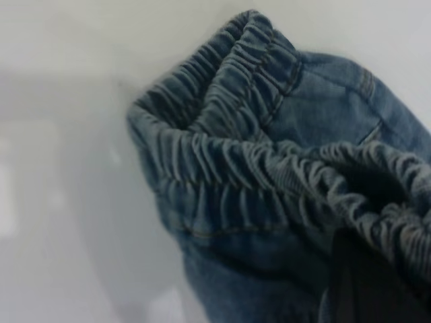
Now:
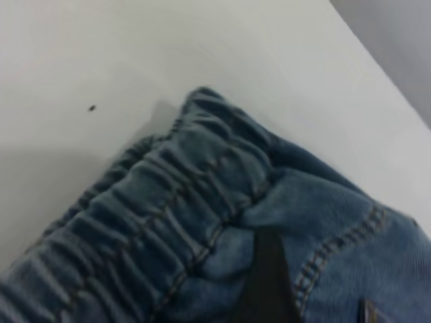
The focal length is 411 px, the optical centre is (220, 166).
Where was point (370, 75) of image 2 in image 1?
out of view
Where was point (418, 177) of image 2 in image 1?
out of view
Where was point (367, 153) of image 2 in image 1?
out of view
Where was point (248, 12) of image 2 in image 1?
out of view
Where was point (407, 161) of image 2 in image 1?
out of view
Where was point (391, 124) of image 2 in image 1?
out of view
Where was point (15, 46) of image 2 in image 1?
out of view
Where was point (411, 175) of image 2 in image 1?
out of view
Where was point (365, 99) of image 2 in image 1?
out of view
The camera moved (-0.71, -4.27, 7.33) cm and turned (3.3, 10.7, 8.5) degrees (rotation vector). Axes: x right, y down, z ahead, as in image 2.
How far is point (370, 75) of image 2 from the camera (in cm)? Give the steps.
Match in image 1: out of view, so can't triangulate
Depth ≈ 32.8 cm
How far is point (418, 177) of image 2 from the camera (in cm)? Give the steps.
Match in image 1: out of view, so can't triangulate
Depth ≈ 34.5 cm
